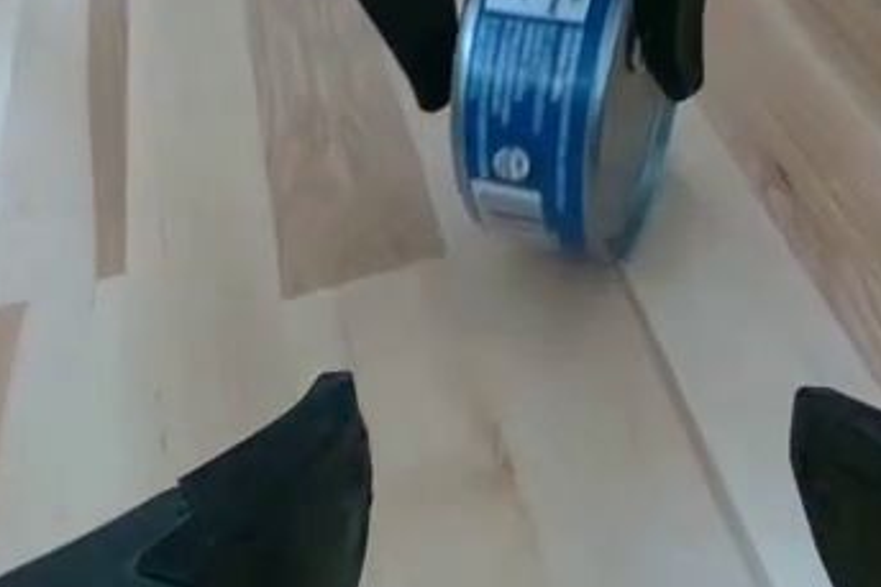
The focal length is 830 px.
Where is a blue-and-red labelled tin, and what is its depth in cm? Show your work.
Location: (562, 106)
Endpoints: (454, 66), (651, 79)
Size in the image = sqrt((651 - 454)**2 + (79 - 66)**2) = 197 px
Actual size ~ 4.2 cm
Distance = focal length * actual size / size in the image = 830 * 4.2 / 197 = 17.7 cm
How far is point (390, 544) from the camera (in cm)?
18.2
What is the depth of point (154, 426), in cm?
20.6
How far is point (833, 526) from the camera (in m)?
0.093
